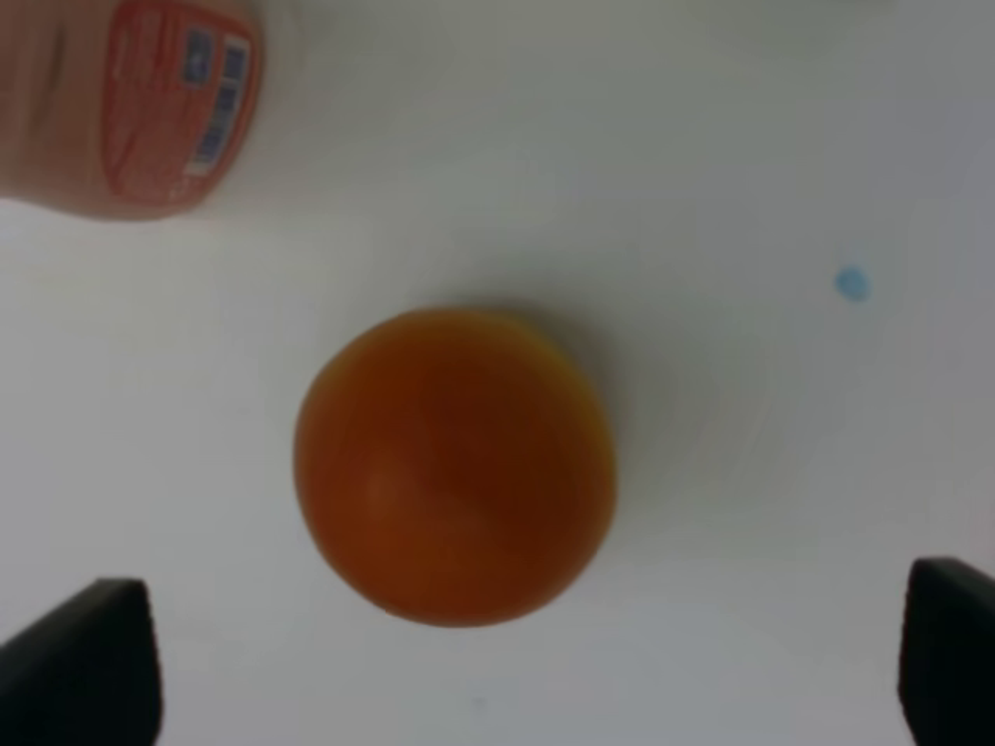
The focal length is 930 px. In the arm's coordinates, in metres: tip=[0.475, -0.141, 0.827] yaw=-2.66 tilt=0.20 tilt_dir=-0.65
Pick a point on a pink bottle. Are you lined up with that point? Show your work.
Pink bottle: pixel (132, 101)
Spot straight below the gripper: (546, 465)
Offset right in the picture ≈ -0.070 m
Offset up in the picture ≈ 0.068 m
Picture right, in the arm's axes = (cos(yaw), sin(yaw)) = (cos(-2.66), sin(-2.66)) = (-0.886, -0.463)
Picture up, in the arm's axes = (-sin(yaw), cos(yaw)) = (0.463, -0.886)
Move = offset right × picture right + offset up × picture up = -0.070 × (-0.886, -0.463) + 0.068 × (0.463, -0.886) = (0.094, -0.028) m
New position = tip + move = (0.475, -0.141) + (0.094, -0.028) = (0.569, -0.169) m
Distance to move = √(0.094² + (-0.028)²) = 0.098 m
Lined up (within 0.02 m)? 0.098 ≥ 0.02, so no
